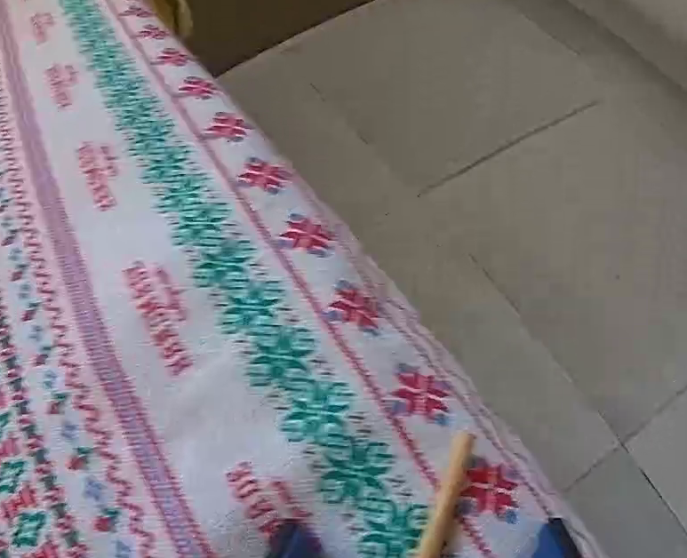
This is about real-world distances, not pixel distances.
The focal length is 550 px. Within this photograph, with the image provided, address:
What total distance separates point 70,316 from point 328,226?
84 mm

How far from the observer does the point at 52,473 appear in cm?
13.4

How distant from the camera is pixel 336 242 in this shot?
15.8 cm

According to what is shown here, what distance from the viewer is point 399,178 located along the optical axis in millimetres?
540

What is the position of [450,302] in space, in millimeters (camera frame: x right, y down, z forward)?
(93, 20, 474)

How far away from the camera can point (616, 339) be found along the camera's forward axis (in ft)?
1.433

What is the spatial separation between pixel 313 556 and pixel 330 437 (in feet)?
0.095

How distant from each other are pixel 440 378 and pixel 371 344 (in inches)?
0.75

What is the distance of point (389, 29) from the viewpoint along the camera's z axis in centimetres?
65.0

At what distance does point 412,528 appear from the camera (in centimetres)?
11.2

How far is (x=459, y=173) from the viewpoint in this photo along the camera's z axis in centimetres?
53.6

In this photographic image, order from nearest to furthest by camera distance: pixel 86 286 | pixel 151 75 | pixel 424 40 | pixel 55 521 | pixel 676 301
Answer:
pixel 55 521 < pixel 86 286 < pixel 151 75 < pixel 676 301 < pixel 424 40

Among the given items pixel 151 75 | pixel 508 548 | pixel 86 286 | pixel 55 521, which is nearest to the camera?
pixel 508 548

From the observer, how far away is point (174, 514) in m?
0.123

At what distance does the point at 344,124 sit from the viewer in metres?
0.583

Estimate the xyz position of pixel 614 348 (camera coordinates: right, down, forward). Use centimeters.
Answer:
(23.5, 5.4, 43.4)

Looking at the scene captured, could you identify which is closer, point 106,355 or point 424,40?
point 106,355

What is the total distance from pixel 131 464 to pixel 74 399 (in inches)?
1.14

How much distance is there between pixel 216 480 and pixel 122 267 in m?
0.073

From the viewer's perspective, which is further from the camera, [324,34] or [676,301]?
[324,34]

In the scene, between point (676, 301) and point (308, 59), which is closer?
point (676, 301)

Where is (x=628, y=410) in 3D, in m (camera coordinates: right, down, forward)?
(0.240, 0.104, 0.409)

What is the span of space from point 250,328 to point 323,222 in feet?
0.130
